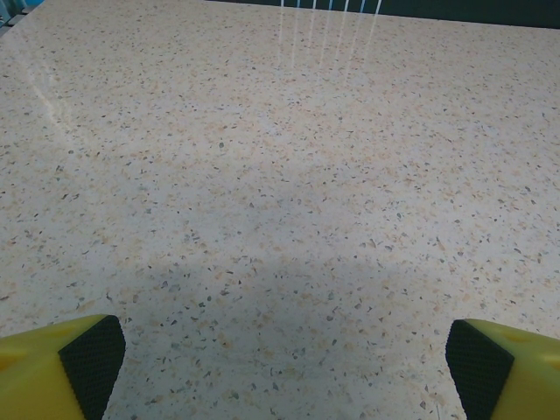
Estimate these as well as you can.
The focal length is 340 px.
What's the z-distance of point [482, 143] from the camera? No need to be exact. 26 centimeters
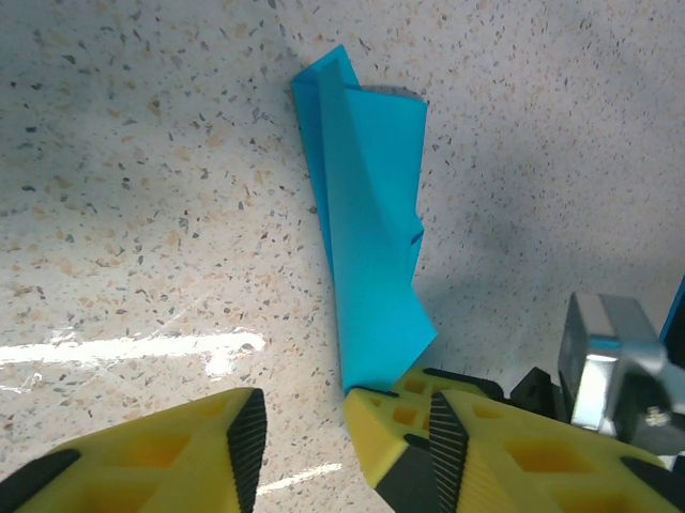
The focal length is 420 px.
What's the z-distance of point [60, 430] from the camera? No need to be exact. 14 centimeters
